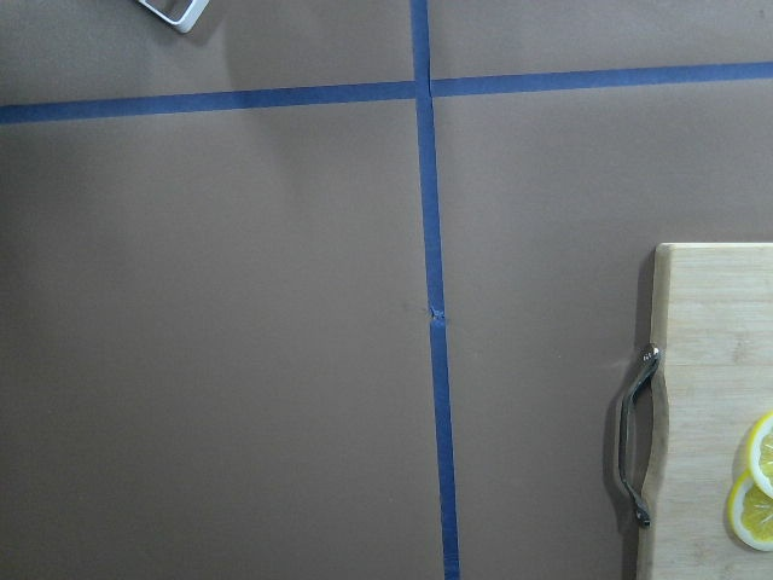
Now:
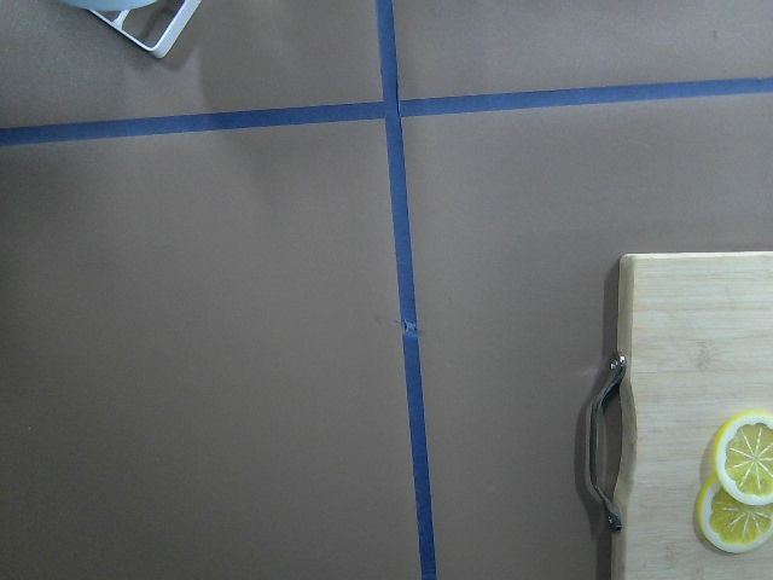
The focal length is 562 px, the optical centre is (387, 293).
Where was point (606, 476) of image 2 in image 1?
[635, 470]
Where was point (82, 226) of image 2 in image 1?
[103, 207]
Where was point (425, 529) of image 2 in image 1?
[449, 521]
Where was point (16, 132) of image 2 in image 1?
[36, 108]
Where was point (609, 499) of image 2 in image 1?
[637, 494]
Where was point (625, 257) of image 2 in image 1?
[661, 247]
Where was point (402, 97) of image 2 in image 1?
[434, 76]
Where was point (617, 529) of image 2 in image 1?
[646, 525]
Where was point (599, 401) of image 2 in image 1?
[631, 394]
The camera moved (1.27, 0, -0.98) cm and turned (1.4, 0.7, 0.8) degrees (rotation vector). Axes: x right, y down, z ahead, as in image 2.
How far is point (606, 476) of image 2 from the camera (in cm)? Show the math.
Same point in image 1: (635, 470)
Lens distortion: small
With the camera's turn undone = (635, 470) rotated by (-1.4, -0.7, -0.8) degrees = (631, 481)
Disparity in x = 631 - 606 = 25 px
Pixels from centre = 631 - 387 = 244 px
Depth = (focal length * move right - pixels from centre * move ahead) / disparity = (562 * 1.27 - 244 * (-0.98)) / 25 = (713.74 - (-239.12)) / 25 = 952.86 / 25 = 38.1 cm
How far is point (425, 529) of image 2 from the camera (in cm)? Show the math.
Same point in image 1: (449, 521)
Lens distortion: small
With the camera's turn undone = (449, 521) rotated by (-1.4, -0.7, -0.8) degrees = (446, 536)
Disparity in x = 446 - 425 = 21 px
Pixels from centre = 446 - 387 = 59 px
Depth = (focal length * move right - pixels from centre * move ahead) / disparity = (562 * 1.27 - 59 * (-0.98)) / 21 = (713.74 - (-57.82)) / 21 = 771.56 / 21 = 36.7 cm
